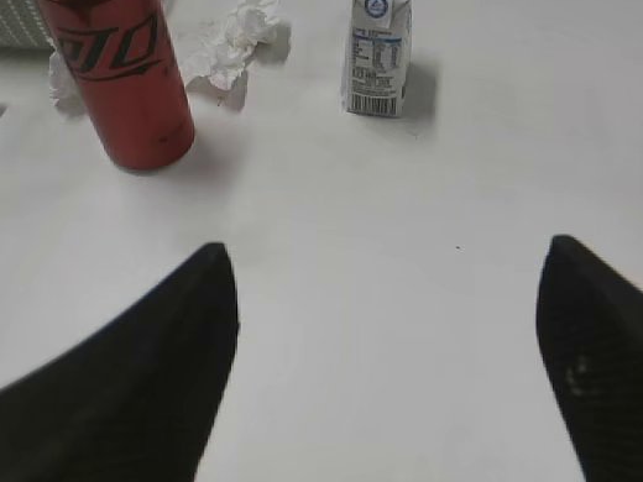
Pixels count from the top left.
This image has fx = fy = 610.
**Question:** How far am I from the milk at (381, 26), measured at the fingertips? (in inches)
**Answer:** 10.3 inches

